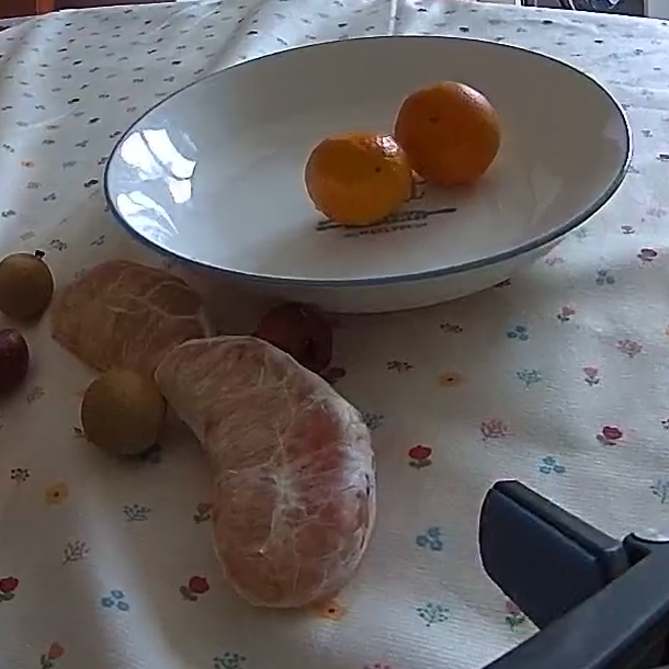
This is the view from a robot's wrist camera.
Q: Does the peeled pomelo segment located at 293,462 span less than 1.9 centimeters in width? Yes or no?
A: No.
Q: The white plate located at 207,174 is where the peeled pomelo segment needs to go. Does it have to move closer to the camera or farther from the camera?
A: farther
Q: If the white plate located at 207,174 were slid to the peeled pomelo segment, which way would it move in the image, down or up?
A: down
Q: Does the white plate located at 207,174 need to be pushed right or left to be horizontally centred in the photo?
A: right
